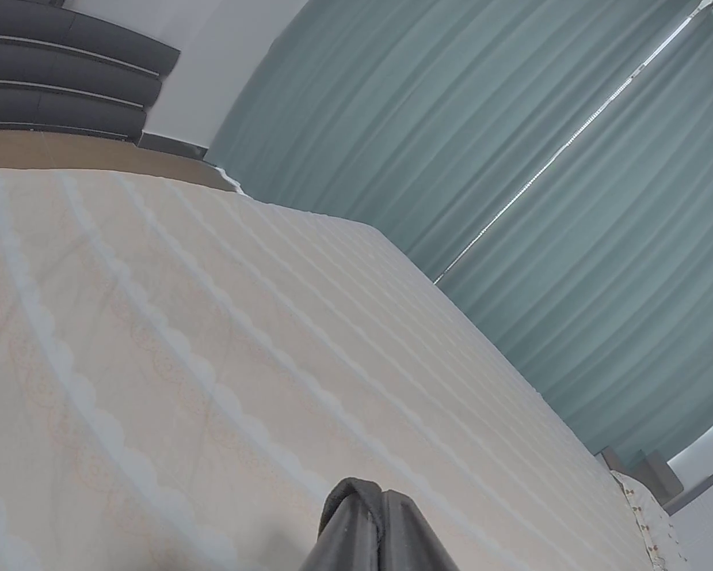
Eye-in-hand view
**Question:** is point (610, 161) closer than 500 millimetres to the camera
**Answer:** Nope.

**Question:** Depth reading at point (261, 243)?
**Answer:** 435 millimetres.

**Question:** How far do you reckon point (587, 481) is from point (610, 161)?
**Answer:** 1328 millimetres.

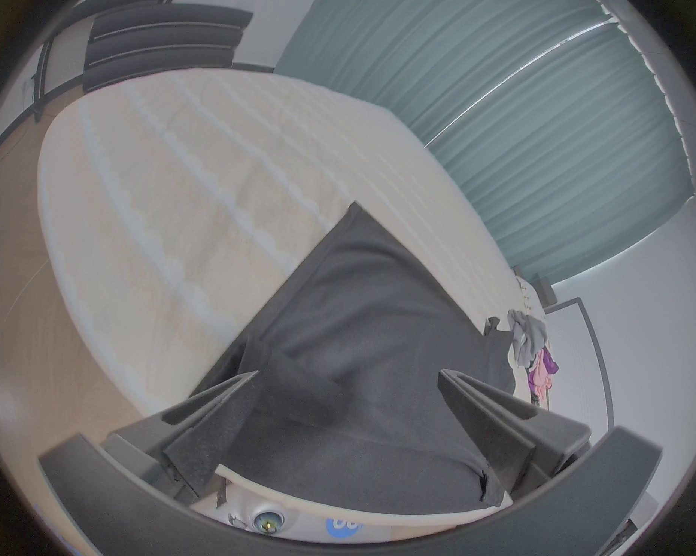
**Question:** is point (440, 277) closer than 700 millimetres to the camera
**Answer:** Yep.

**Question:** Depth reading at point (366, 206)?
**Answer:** 288 millimetres.

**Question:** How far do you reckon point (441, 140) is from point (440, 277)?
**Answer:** 1432 millimetres.

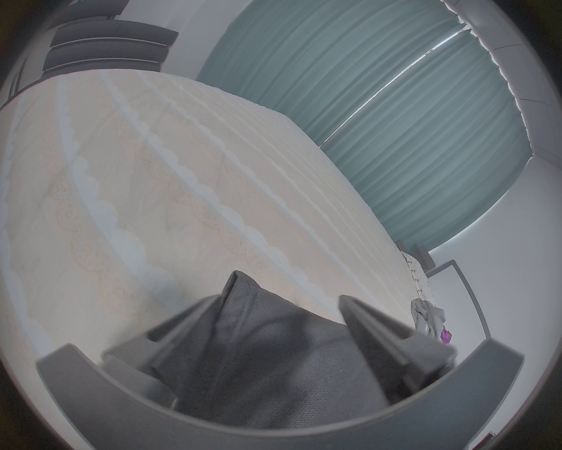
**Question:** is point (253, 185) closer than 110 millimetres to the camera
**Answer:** Nope.

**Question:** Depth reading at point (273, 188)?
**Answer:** 208 millimetres.

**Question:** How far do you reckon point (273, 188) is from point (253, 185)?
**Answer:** 35 millimetres.

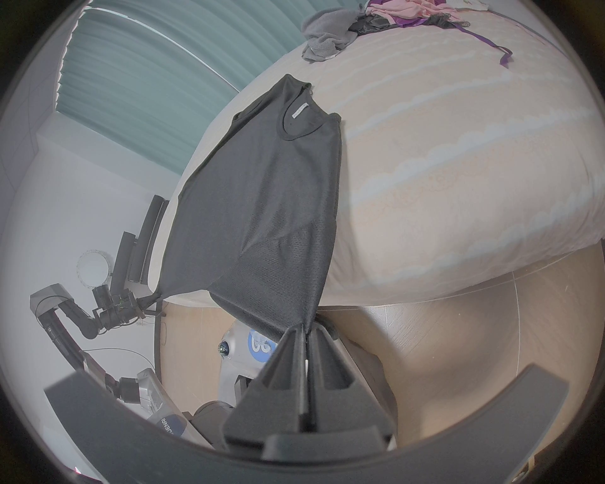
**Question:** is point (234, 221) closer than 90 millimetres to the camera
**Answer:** Nope.

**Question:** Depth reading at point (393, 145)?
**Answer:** 114 millimetres.

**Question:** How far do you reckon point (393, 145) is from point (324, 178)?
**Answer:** 67 millimetres.

